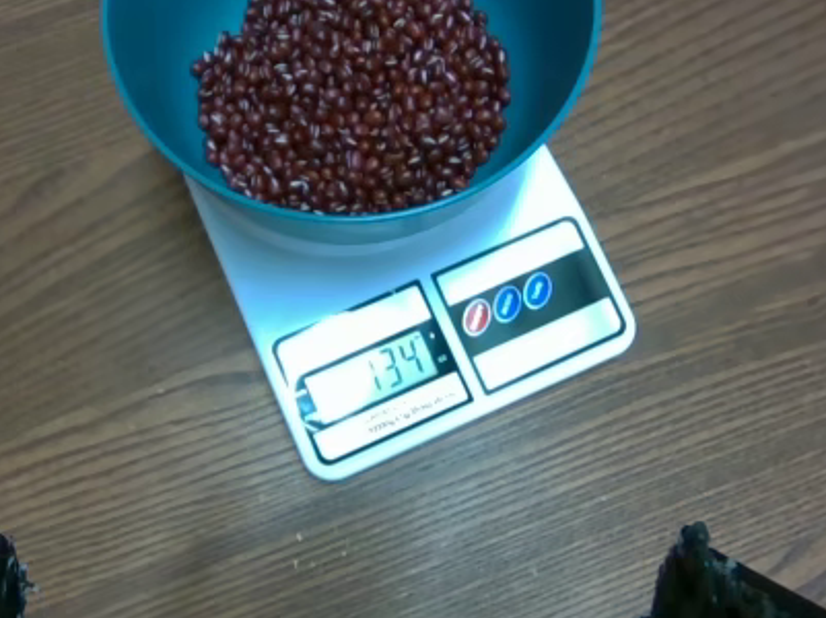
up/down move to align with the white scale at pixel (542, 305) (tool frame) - Down 0.04 metres
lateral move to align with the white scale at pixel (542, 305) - Right 0.08 metres
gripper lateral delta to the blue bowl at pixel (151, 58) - Left 0.07 metres
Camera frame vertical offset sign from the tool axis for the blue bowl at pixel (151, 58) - Up
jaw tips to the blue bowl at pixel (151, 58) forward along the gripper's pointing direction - 0.20 metres
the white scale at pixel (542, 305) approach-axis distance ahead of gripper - 0.19 metres
